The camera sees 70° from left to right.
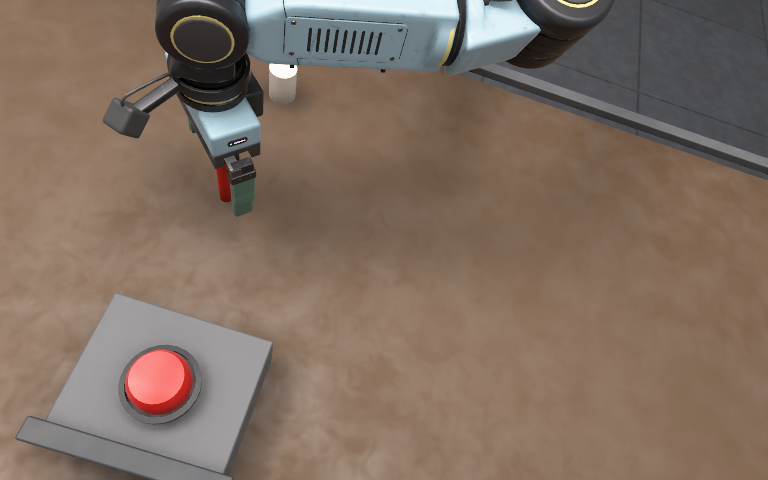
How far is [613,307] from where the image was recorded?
2.309 ft

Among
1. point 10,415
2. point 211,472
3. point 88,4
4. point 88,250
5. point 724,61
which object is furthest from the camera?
point 724,61

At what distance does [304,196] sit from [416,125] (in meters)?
0.202

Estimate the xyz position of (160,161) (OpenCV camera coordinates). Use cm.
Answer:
(-27.4, -9.6, 67.3)

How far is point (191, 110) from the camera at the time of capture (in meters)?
0.505

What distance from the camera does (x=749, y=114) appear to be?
2.182m

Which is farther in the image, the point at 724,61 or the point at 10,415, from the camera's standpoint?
the point at 724,61

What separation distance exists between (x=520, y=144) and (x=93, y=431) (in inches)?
24.93

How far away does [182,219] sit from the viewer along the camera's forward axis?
64.4cm

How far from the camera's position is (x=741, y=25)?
2452 mm

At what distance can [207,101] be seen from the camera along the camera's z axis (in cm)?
47.2

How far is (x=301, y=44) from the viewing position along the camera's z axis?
0.439m

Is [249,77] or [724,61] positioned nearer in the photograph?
[249,77]

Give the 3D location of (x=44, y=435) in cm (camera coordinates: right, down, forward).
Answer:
(-28.1, 16.2, 45.5)

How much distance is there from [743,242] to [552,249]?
1.008 ft

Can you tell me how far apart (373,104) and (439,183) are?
15.3cm

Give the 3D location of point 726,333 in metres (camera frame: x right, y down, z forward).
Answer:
(0.449, 0.122, 0.719)

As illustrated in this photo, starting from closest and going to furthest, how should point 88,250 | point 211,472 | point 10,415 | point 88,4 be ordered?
point 211,472, point 10,415, point 88,250, point 88,4

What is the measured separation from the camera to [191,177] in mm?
671

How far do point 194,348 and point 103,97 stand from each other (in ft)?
1.244

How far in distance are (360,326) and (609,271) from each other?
1.135ft

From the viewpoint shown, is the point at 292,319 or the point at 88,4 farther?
the point at 88,4

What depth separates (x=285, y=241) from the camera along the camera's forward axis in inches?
25.86
